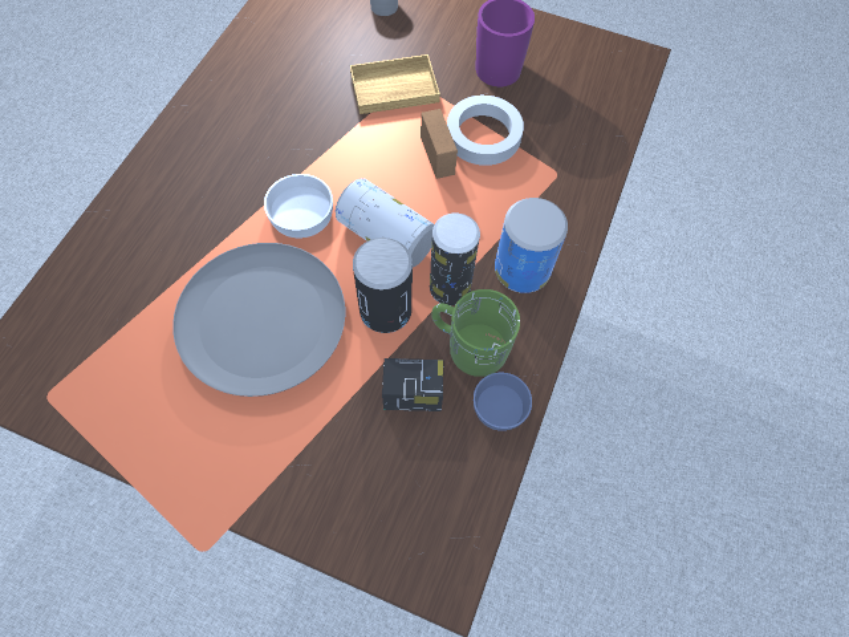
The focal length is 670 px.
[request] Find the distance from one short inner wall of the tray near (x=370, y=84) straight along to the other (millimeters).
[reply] 117 mm
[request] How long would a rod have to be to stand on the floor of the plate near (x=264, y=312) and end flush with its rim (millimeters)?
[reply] 15 mm
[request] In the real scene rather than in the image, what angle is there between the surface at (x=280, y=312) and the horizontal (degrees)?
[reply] 0°
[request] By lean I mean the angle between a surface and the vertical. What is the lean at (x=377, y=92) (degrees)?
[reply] 90°
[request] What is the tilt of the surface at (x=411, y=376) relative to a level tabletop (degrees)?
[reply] 0°
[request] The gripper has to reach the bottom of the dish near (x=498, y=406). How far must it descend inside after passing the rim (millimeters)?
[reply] 25 mm
